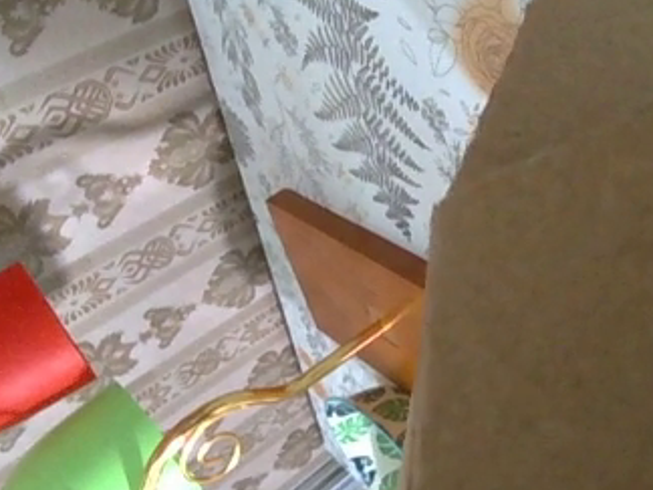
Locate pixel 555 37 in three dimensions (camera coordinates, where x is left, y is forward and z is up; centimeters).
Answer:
(-2.1, 7.0, 1.9)

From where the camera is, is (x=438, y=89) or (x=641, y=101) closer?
(x=641, y=101)

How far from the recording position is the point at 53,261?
0.58 meters

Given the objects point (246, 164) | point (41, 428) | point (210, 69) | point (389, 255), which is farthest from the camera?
point (41, 428)

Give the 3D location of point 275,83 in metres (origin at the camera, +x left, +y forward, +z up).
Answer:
(0.029, 0.477, 0.096)

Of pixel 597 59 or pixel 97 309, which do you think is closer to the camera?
pixel 597 59

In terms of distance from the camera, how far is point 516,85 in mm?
69

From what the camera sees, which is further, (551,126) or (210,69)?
(210,69)

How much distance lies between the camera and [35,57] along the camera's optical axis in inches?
19.58

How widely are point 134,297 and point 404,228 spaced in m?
0.28

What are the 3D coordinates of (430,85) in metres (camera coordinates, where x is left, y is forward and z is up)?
(-0.046, 0.344, 0.070)

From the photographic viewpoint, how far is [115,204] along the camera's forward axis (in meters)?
0.59

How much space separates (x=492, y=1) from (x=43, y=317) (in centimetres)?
30.2

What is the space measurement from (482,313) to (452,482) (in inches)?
0.52

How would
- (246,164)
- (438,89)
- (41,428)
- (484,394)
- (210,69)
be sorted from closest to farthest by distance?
(484,394) < (438,89) < (210,69) < (246,164) < (41,428)

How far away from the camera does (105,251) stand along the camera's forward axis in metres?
0.60

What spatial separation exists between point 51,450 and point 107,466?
0.04 meters

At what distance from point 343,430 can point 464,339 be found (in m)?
0.54

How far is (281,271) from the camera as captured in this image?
667mm

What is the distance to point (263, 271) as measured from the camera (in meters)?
0.71

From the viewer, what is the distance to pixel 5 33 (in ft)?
1.57

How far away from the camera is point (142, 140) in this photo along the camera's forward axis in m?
0.57
